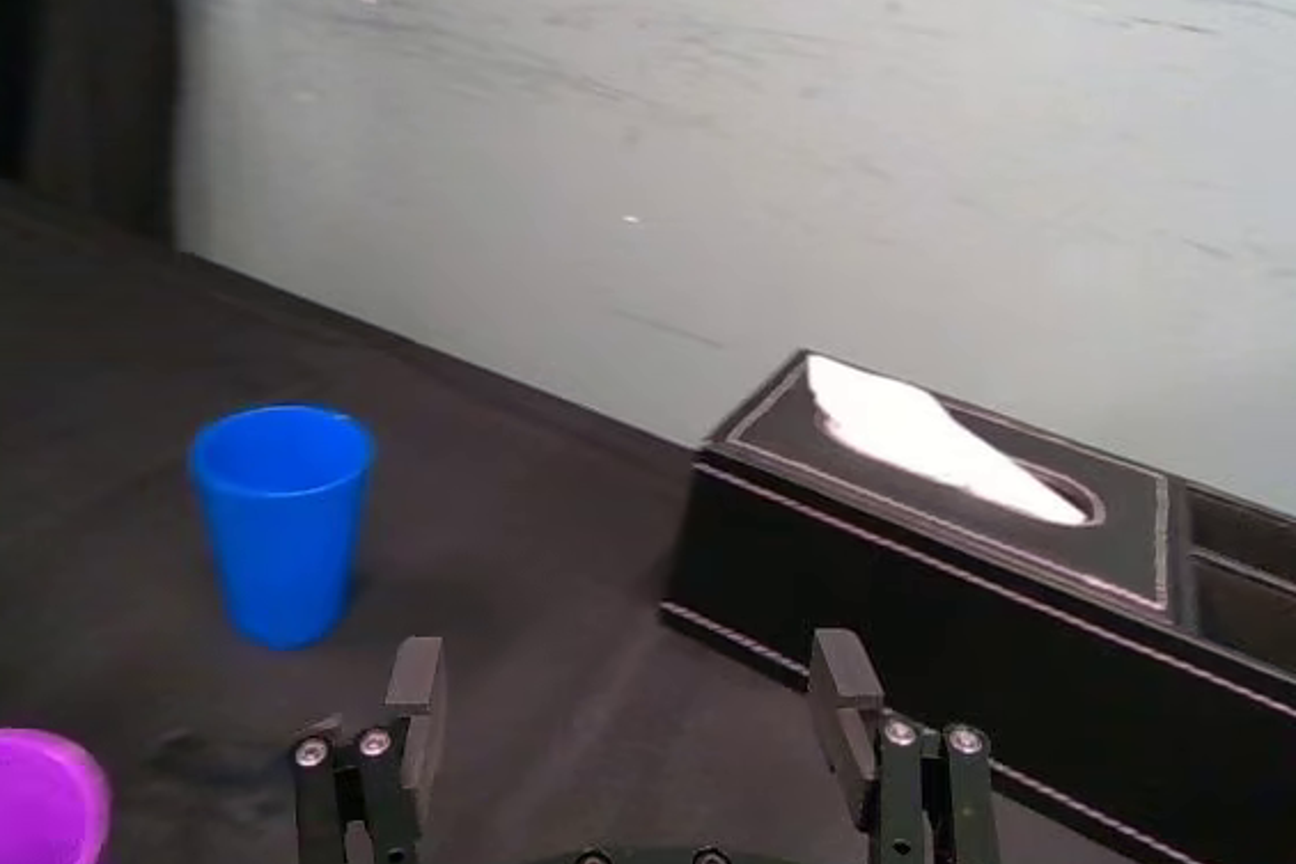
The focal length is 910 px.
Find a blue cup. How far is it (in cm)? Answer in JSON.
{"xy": [278, 470], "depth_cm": 37.3}
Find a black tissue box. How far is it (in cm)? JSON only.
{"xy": [1120, 647], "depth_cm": 29.6}
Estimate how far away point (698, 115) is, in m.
0.732
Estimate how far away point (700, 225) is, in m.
0.761
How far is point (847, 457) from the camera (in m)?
0.363
